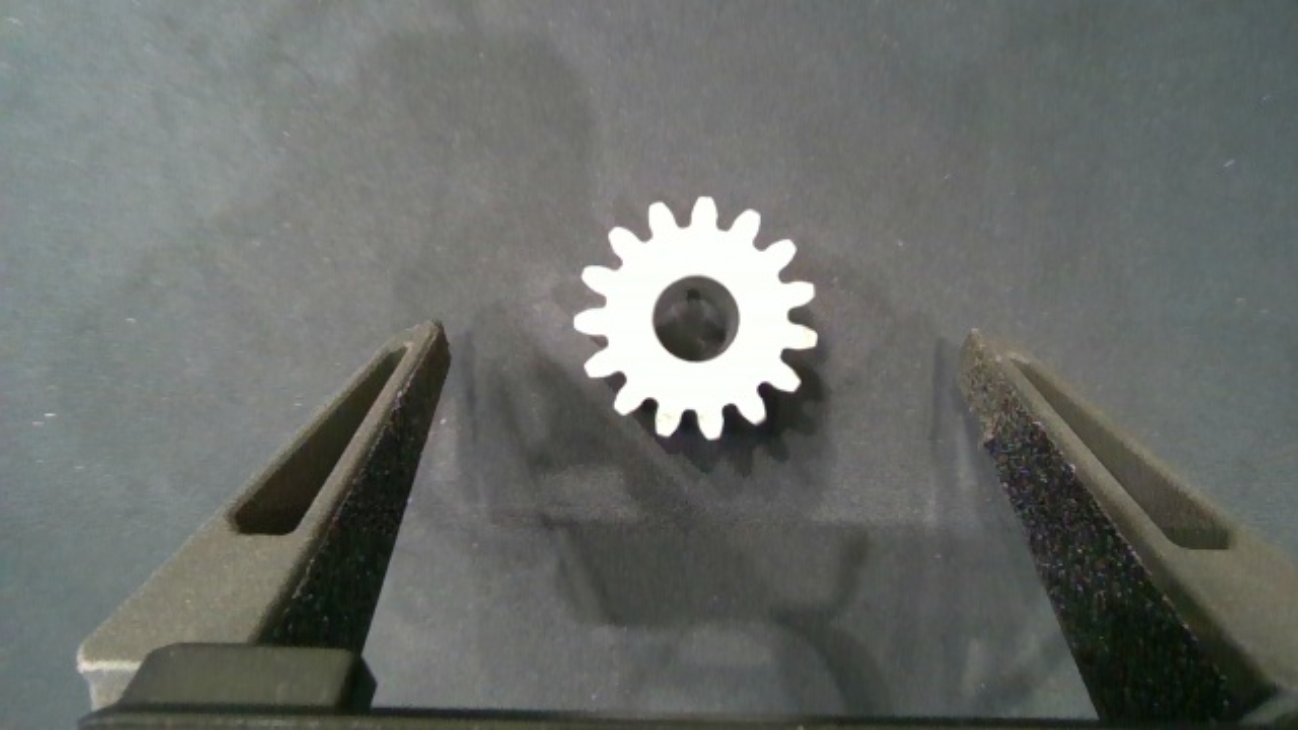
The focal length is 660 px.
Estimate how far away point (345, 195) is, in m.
0.14
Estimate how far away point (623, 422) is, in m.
0.14
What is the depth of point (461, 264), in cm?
14.0
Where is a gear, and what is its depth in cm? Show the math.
Location: (700, 256)
Edge pixels: (577, 329), (787, 311)
Span in pixels = sqrt((787 - 577)**2 + (329 - 311)**2) = 211 px
Real span ~ 3.7 cm
Depth = focal length * real span / span in pixels = 660 * 3.7 / 211 = 11.6 cm
